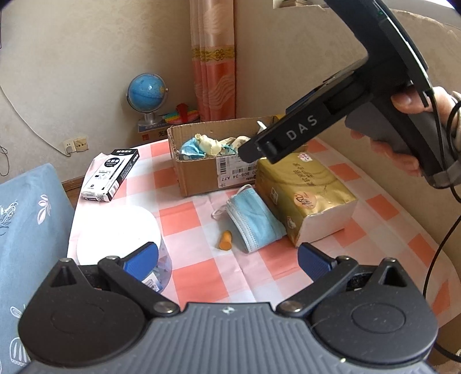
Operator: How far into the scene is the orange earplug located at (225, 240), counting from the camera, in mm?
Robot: 266
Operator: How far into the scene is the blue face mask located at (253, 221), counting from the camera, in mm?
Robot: 273
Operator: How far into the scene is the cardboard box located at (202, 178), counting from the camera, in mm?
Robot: 328
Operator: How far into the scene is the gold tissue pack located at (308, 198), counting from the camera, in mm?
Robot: 251
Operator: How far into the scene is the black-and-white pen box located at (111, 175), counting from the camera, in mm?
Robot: 369
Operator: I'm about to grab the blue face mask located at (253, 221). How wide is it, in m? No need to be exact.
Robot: 0.05
